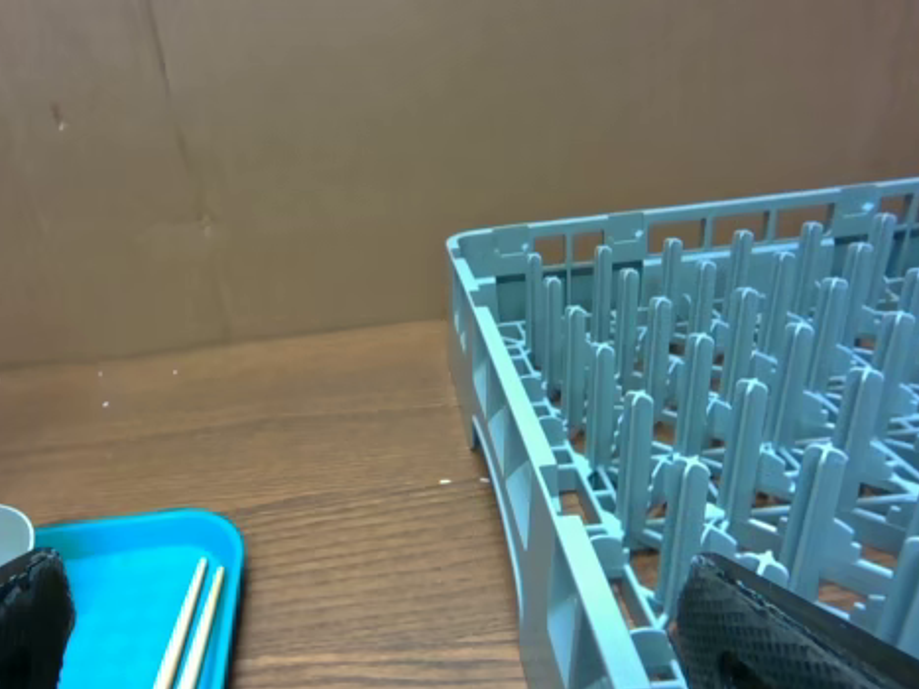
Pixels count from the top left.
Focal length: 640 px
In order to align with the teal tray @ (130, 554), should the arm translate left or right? Left
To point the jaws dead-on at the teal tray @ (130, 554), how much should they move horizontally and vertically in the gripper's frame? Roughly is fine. Left 14cm / down 19cm
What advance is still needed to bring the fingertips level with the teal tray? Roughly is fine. 22cm
